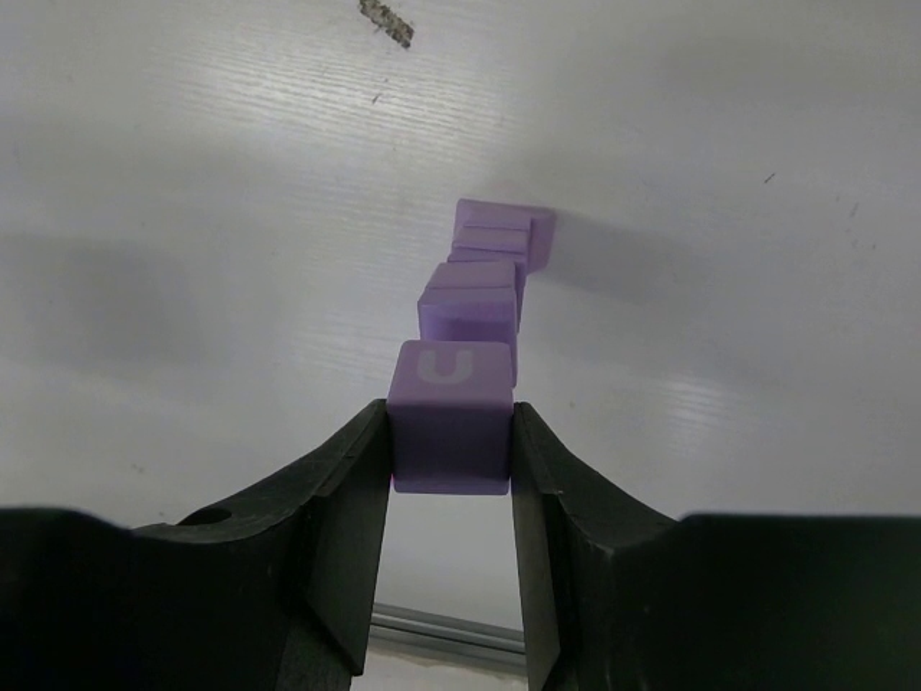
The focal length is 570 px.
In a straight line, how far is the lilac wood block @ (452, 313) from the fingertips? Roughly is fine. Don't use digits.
four centimetres
